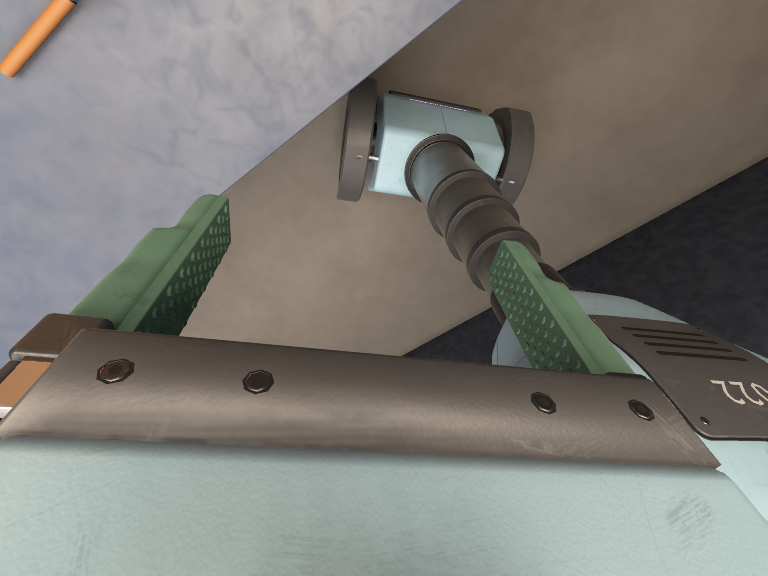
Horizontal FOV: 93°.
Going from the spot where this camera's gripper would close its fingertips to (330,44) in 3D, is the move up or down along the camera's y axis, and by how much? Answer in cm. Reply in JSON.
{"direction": "up", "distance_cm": 26.1}

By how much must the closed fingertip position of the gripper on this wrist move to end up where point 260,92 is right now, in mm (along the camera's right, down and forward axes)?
(-143, -217, 287)

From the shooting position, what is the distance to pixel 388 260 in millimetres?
1589

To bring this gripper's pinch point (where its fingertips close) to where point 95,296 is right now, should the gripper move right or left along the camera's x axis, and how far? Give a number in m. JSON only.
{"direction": "left", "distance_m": 0.060}

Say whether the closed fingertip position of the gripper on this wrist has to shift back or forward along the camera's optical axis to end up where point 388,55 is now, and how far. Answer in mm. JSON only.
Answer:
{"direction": "forward", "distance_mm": 278}

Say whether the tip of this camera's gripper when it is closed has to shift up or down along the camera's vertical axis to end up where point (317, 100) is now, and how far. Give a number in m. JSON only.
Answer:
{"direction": "up", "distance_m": 0.213}

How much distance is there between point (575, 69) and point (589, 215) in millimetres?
590

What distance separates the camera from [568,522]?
0.160ft

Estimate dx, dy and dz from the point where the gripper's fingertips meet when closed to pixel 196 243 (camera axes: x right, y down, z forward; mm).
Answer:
(-50, 6, -43)

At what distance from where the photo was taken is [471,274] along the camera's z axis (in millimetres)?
613

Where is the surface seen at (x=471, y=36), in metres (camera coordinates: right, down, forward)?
(0.276, -0.793, 1.142)

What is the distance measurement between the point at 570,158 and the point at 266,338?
1.545 meters

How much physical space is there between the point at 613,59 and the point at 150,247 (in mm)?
1589

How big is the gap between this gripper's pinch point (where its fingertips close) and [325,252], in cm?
141.1

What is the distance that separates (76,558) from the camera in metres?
0.036

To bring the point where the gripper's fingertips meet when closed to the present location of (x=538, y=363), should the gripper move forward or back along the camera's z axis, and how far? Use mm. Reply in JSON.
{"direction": "back", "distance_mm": 32}

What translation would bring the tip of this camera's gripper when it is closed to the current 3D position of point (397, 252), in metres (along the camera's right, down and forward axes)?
(0.064, -0.134, 1.418)

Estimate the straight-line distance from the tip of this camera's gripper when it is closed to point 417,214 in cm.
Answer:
136.1

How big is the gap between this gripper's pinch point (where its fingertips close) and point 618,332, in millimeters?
263

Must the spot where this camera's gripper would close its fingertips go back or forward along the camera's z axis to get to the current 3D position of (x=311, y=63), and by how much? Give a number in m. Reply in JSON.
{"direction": "forward", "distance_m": 0.275}
